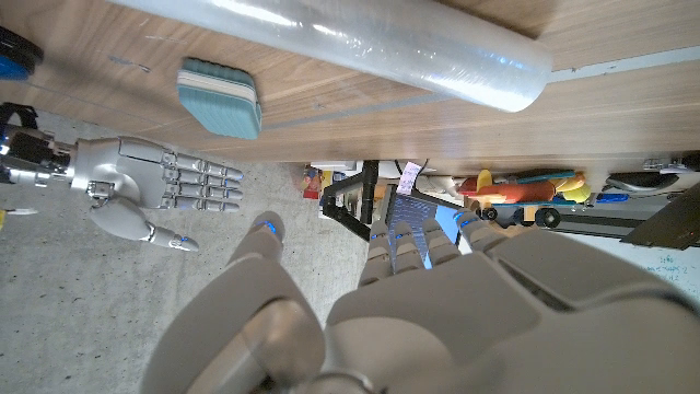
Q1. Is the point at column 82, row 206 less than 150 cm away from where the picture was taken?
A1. Yes

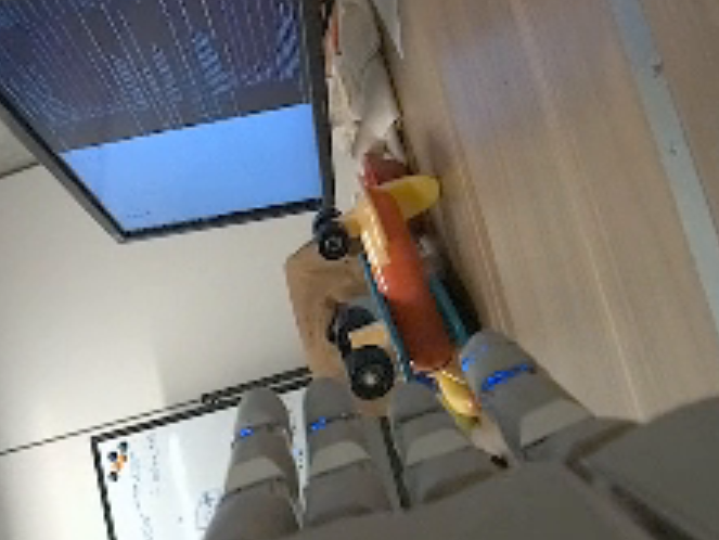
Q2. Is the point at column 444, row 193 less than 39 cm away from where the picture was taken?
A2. No

